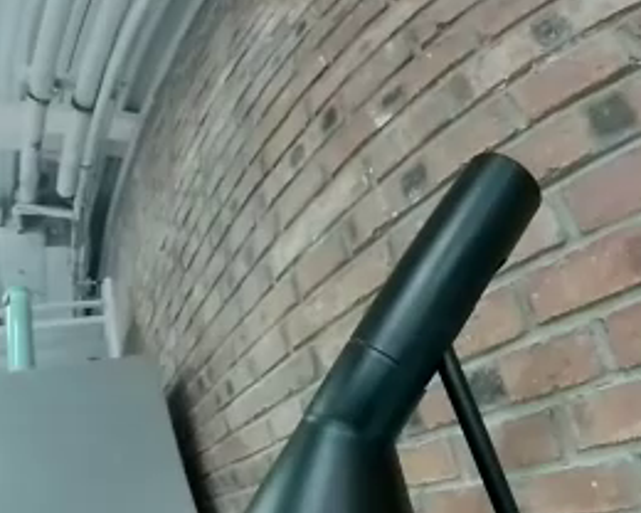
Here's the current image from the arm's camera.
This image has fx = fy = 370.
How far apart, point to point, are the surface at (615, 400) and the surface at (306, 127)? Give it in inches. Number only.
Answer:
21.2
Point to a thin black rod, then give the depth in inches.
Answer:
(499, 477), 5.2 in
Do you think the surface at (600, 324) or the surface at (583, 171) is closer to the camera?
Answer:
surface at (600, 324)
